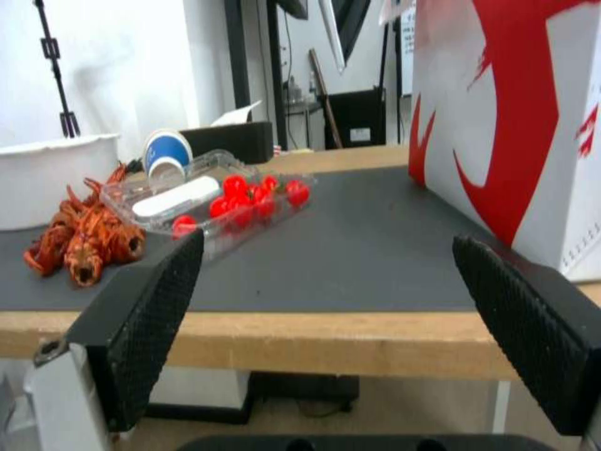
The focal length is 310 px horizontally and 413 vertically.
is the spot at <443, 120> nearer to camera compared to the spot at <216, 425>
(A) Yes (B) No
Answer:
(A)
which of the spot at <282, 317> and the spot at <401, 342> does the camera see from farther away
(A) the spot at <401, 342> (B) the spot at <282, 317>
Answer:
(B)
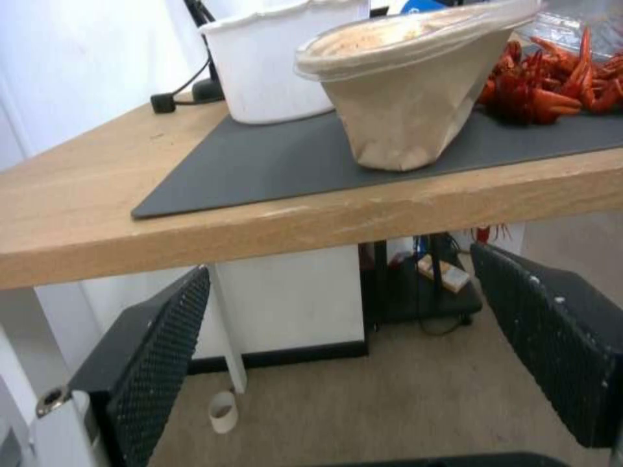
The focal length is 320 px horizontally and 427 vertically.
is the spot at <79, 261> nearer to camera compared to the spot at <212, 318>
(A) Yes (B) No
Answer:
(A)
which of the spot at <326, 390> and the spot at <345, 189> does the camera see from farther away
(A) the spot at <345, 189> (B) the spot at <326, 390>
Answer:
(B)
